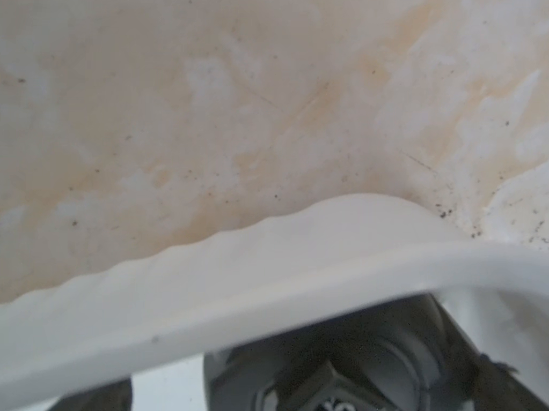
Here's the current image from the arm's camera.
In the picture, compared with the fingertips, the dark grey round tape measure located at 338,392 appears lower.
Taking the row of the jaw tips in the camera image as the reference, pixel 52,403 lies below it.
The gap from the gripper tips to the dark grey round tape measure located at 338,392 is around 18 millimetres.
